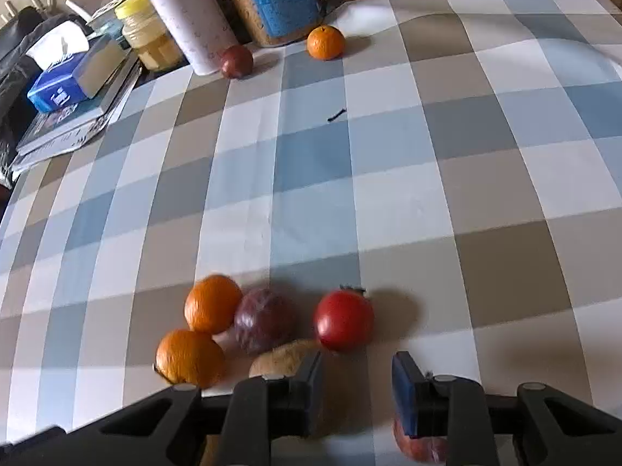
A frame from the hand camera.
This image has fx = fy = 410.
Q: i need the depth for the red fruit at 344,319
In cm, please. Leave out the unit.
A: 22.0
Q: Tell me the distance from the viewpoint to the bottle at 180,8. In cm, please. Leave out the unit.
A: 33.7
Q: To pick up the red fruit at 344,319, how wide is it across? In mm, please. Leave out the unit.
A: 36
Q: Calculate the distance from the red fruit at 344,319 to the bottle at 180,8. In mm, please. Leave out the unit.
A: 368
